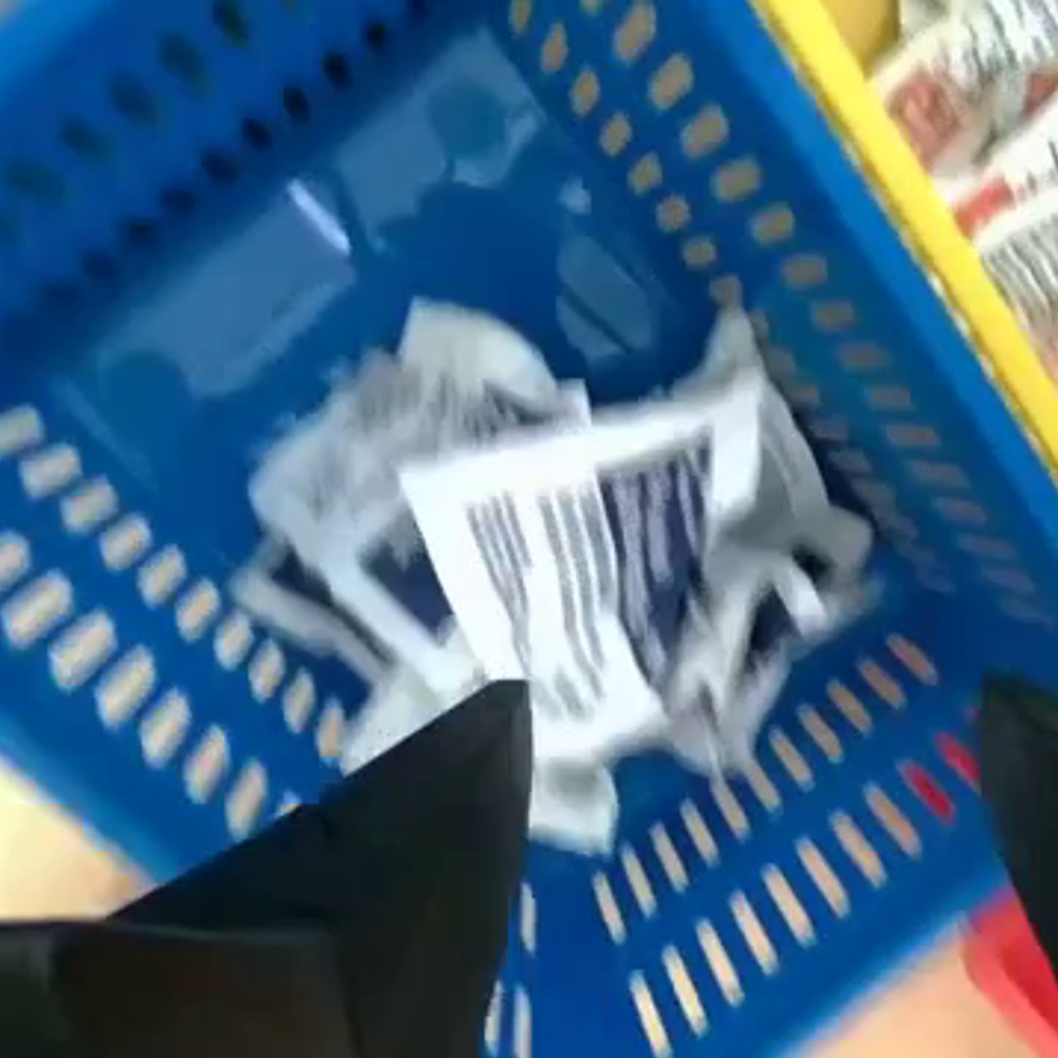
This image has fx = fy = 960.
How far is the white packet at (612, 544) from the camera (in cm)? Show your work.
True size ≈ 4.3 cm
Opposite edges: (581, 426), (661, 723)
Apparent size = sqrt((661 - 581)^2 + (723 - 426)^2) = 308 px
Distance from the camera = focal length * true size / apparent size = 960 * 4.3 / 308 = 13.4 cm
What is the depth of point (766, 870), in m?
0.154
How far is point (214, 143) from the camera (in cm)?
12.2
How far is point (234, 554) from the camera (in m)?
0.150
